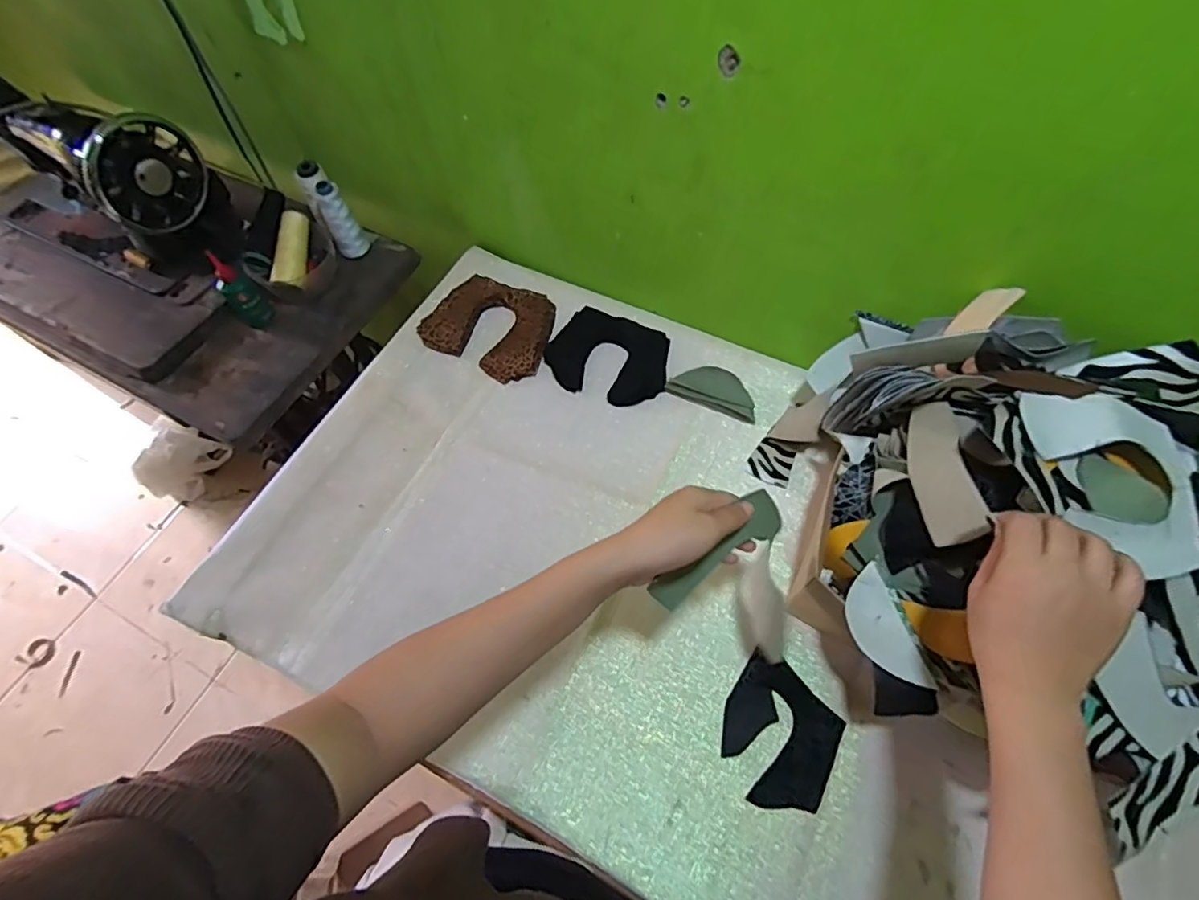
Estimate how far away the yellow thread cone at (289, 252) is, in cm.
80.8
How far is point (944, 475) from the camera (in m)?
0.48
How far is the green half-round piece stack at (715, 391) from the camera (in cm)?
72.3
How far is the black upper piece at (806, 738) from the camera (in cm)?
54.4
